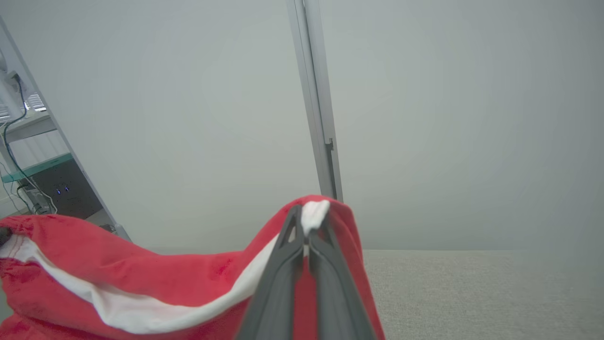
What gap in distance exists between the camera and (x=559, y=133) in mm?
479

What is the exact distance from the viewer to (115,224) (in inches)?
40.48

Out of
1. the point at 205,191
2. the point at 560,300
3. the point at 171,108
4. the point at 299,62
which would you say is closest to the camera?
the point at 560,300

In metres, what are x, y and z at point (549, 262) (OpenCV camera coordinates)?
(0.364, 0.108, 0.324)

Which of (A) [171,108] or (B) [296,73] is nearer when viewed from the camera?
(B) [296,73]

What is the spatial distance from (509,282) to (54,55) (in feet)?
4.221

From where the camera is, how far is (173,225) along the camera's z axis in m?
0.948

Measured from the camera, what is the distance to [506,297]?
0.287 m

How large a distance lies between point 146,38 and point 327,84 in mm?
511

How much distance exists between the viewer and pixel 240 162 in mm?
730

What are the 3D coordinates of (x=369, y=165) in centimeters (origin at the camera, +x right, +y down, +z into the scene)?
(18.3, -6.3, 62.9)

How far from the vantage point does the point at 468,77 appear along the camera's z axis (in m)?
0.481

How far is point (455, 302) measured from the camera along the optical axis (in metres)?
0.292

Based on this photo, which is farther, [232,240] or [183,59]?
[232,240]

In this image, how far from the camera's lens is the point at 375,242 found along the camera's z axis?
739 mm

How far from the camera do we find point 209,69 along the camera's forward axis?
24.30 inches

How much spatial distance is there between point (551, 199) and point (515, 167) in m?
0.129

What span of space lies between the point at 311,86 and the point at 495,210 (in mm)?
573

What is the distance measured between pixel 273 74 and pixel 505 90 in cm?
52.0

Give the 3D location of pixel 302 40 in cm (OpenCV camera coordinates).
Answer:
(0.2, -34.5, 53.5)

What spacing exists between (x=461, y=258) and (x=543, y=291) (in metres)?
0.102

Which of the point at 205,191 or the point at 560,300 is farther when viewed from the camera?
the point at 205,191

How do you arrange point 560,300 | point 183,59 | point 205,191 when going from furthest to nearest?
1. point 205,191
2. point 183,59
3. point 560,300
